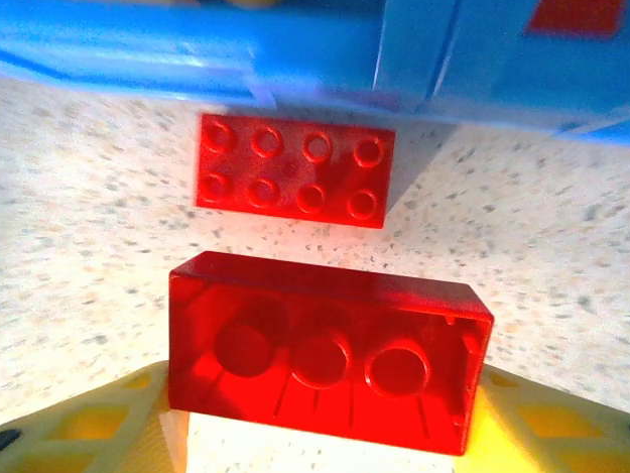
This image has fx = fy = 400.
| the red brick located at x=324, y=349 z-depth (inches) | 3.0 |
| the spot at pixel x=358, y=310 z-depth (inches) | 3.0 |
| the spot at pixel x=587, y=15 z-depth (inches) | 3.8 |
| the spot at pixel x=151, y=245 z-depth (inches) | 6.1 |
| the spot at pixel x=194, y=306 z-depth (inches) | 3.2 |
| the spot at pixel x=67, y=429 z-depth (inches) | 2.5 |
| the spot at pixel x=287, y=423 z distance from camera (inches) | 3.2 |
